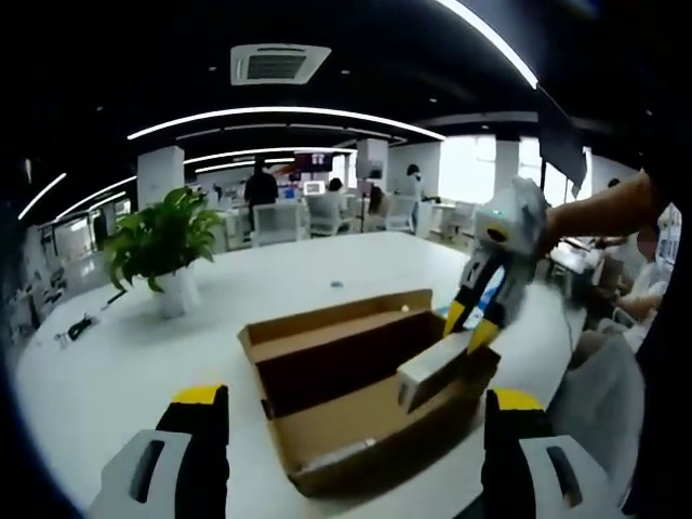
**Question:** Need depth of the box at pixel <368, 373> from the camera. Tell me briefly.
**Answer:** Somewhere near 1.1 feet.

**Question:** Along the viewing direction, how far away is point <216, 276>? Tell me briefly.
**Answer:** Its depth is about 2.4 feet.

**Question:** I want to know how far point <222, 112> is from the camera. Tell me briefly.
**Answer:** Somewhere near 8.1 feet.

